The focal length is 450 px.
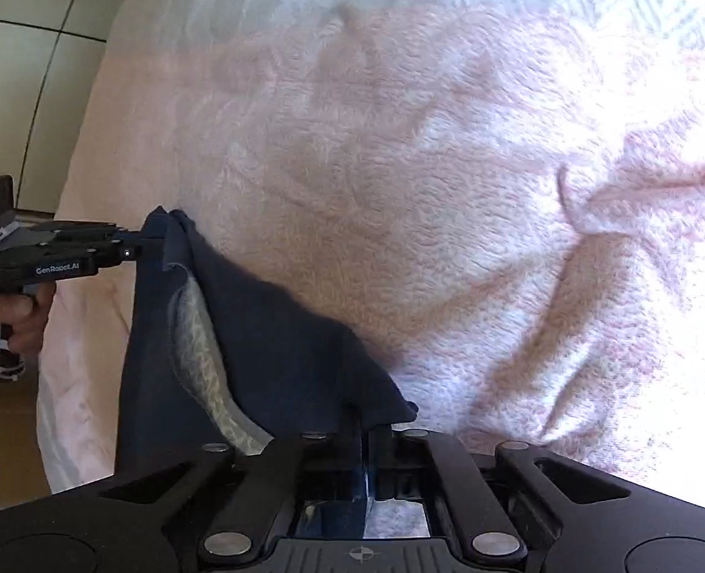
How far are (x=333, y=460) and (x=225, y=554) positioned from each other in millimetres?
45

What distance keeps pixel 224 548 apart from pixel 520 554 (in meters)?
0.041

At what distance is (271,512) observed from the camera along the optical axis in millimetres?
62

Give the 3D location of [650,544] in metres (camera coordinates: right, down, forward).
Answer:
(0.042, 0.036, 0.047)

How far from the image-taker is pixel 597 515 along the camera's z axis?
0.181ft

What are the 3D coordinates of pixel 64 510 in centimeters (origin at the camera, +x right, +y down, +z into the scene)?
(-4.6, 3.5, 5.5)

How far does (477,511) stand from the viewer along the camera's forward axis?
0.203ft

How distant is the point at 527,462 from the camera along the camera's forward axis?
77mm

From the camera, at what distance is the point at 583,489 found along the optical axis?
69 millimetres

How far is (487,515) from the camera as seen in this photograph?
6.0cm

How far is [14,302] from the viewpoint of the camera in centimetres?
25.7

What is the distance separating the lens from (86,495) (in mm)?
61

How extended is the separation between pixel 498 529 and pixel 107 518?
0.058 m

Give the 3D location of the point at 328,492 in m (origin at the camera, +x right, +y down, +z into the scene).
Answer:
(-0.006, 0.046, 0.095)

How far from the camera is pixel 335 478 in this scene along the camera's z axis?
9.4 cm
